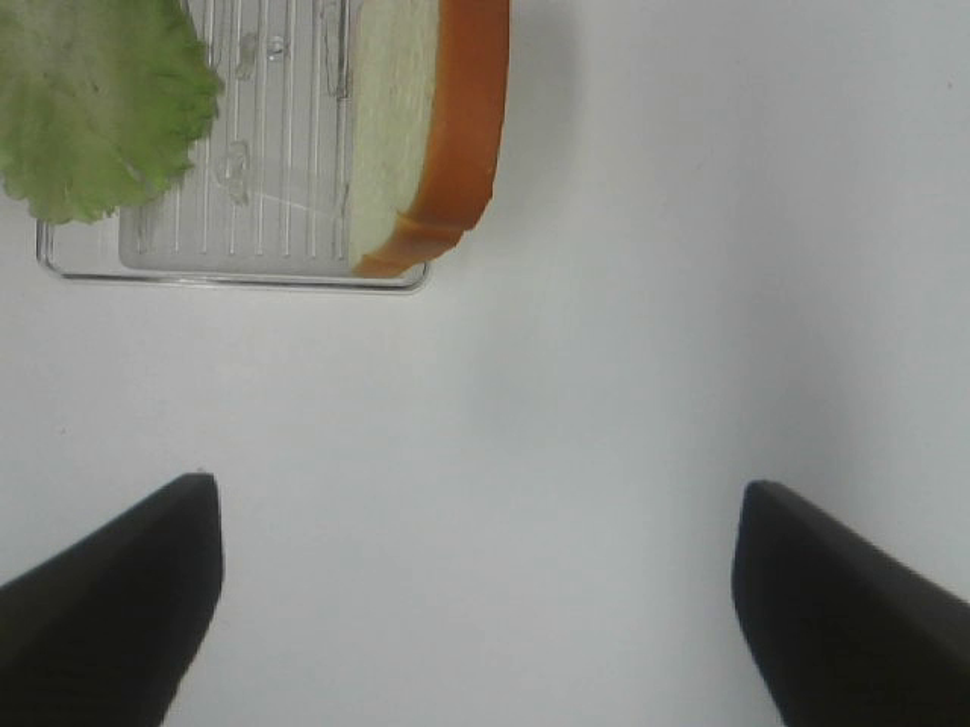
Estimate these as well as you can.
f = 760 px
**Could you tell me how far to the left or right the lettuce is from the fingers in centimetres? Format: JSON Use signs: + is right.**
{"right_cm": -13.3}

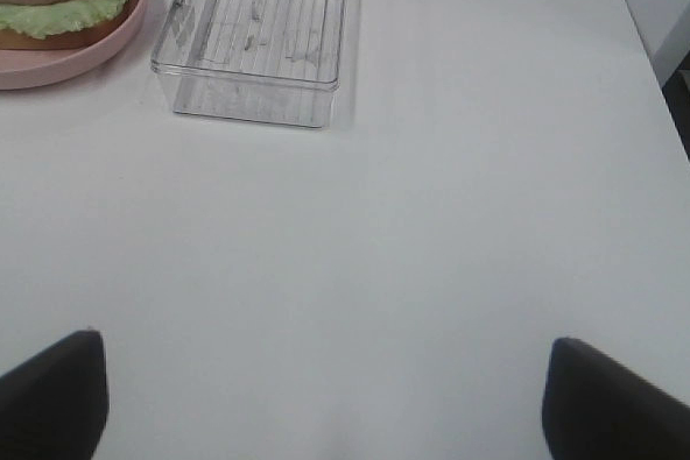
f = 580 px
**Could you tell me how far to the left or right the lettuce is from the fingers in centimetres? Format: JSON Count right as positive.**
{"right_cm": -21.4}

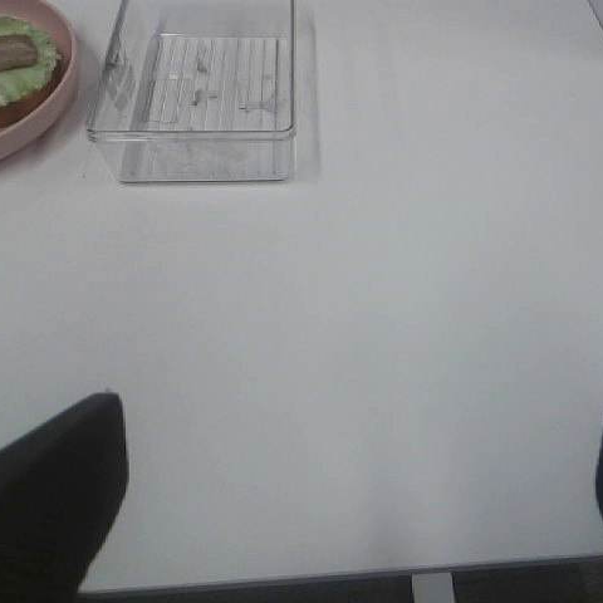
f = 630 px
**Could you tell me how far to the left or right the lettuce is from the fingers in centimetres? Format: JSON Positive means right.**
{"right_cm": -25.1}

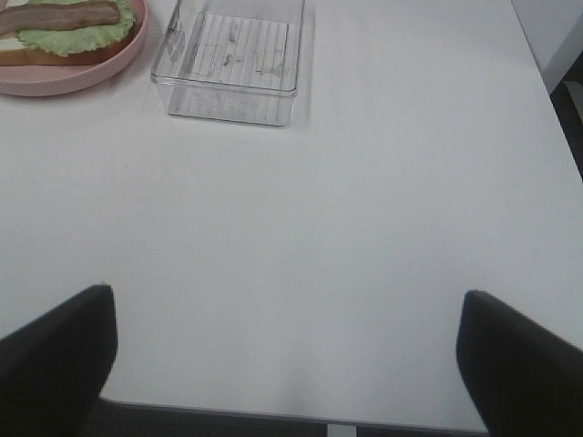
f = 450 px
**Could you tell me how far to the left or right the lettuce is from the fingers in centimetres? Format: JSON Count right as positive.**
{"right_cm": -21.4}

